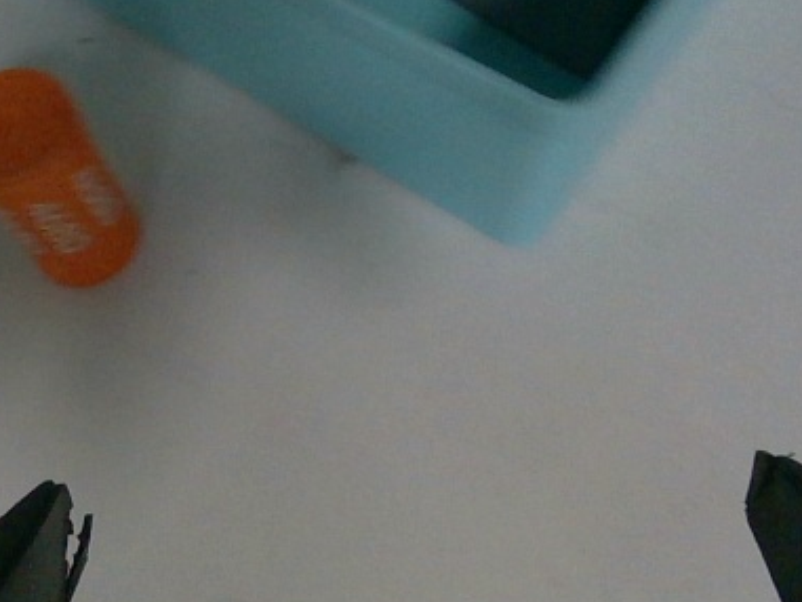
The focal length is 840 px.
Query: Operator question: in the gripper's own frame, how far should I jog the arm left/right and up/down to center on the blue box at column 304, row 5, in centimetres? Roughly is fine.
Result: 1 cm to the left, 2 cm up.
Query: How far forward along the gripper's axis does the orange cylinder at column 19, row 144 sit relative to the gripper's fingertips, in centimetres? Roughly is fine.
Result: Roughly 18 cm.
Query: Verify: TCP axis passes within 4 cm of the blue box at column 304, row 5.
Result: Yes.
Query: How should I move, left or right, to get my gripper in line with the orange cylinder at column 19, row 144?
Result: Left.
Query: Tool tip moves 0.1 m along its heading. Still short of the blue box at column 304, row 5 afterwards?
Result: Yes.
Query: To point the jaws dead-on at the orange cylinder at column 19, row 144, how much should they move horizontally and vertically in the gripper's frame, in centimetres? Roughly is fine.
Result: 10 cm to the left, 2 cm down.
